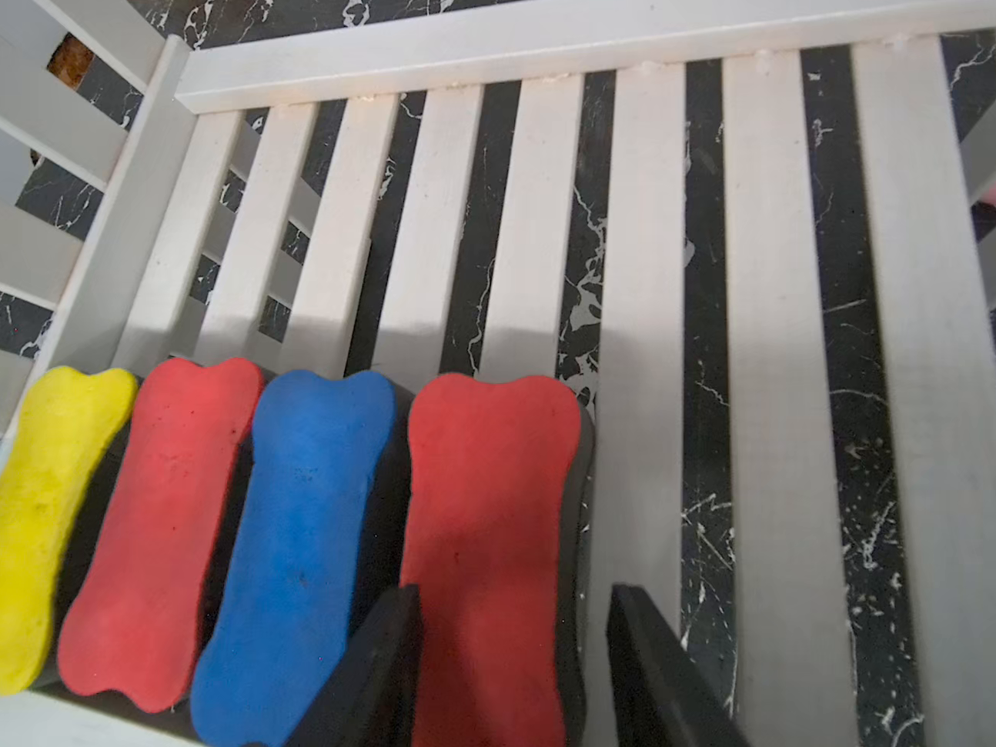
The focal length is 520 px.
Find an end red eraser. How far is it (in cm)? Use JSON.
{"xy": [489, 490], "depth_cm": 10.1}
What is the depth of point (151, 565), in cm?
11.6
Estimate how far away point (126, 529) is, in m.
0.120
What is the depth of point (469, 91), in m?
0.168
